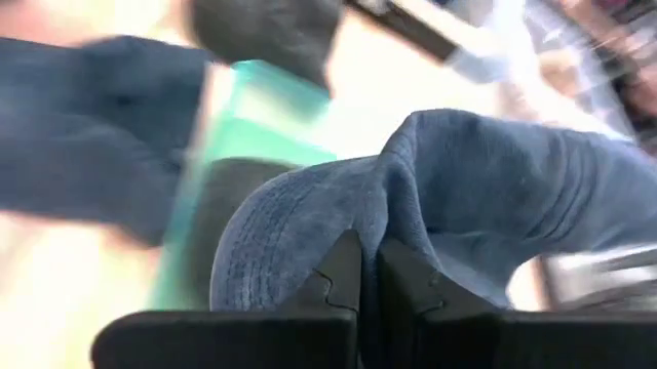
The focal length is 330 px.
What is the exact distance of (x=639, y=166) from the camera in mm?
140

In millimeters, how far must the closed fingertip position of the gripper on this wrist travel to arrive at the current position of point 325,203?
21

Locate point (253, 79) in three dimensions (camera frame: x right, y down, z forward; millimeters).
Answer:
(-70, -98, 301)

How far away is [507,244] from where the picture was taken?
14.6 centimetres

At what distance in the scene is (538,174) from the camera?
132mm

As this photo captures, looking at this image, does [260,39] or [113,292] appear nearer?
[113,292]

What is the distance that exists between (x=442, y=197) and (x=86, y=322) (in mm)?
229

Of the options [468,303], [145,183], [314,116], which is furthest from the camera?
[314,116]

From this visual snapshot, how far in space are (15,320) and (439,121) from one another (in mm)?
259

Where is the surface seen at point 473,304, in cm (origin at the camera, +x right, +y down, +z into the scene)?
(2.6, 2.1, 6.0)

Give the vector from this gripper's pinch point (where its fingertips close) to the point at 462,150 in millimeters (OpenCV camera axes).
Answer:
(40, -33, 18)

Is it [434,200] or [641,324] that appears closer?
[641,324]

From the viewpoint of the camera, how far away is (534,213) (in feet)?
0.45

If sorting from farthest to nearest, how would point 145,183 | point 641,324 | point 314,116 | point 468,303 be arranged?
point 314,116, point 145,183, point 468,303, point 641,324

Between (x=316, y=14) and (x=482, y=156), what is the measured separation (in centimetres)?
36.7

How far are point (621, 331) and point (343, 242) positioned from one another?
64mm

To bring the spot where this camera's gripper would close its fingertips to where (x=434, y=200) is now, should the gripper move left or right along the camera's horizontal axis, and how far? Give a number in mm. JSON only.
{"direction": "right", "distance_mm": 31}

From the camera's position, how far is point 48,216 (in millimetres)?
221

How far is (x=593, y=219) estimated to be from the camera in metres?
0.14

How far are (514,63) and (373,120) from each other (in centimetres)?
18.7

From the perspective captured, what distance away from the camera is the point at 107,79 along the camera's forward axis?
0.24 metres

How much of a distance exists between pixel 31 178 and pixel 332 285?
0.24m

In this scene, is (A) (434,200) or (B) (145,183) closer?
(A) (434,200)

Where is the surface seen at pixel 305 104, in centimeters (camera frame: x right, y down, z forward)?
(-2.5, -8.3, 32.8)

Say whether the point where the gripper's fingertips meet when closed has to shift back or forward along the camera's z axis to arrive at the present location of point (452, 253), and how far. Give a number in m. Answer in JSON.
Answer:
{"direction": "forward", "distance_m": 0.032}

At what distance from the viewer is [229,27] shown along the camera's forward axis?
13.72 inches

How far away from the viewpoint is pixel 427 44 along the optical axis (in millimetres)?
586
